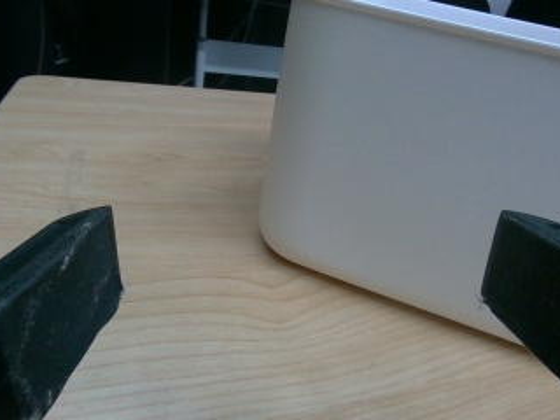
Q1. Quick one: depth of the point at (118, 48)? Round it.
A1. 157 centimeters

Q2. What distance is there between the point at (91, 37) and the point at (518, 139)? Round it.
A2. 181 centimeters

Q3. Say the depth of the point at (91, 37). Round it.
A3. 157 centimeters

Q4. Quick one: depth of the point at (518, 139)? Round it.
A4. 17 centimeters

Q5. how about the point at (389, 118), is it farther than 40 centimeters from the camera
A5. no

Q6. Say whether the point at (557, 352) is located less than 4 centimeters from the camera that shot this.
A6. no

